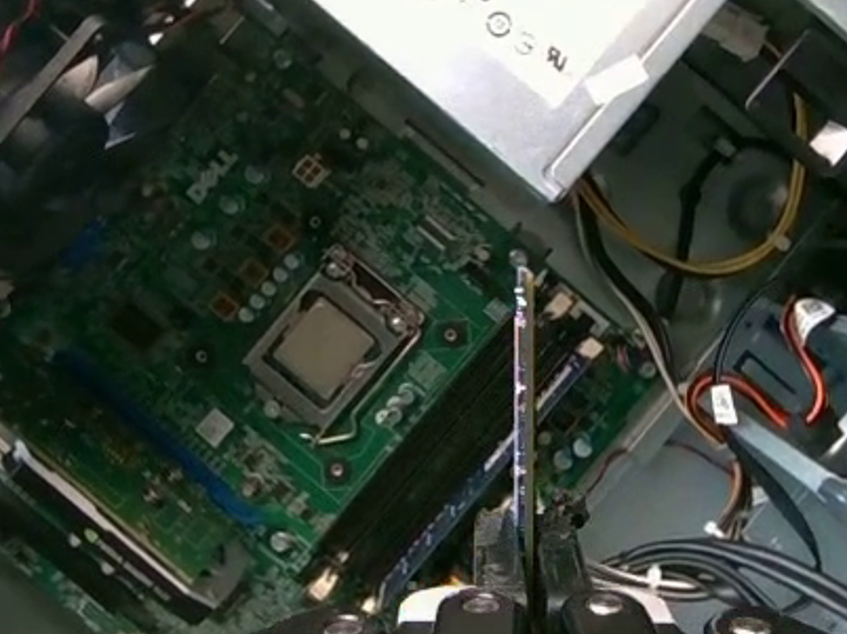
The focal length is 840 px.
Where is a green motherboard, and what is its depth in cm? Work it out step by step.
Location: (245, 338)
Opposite edges: (6, 555), (381, 124)
Span in the image = √((381 - 6)² + (555 - 124)²) = 571 px
Actual span ≈ 24.2 cm
Distance = focal length × actual span / span in the image = 840 × 24.2 / 571 = 35.6 cm
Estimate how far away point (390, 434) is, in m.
0.356
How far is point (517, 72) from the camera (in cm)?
21.6
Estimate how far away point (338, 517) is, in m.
0.350
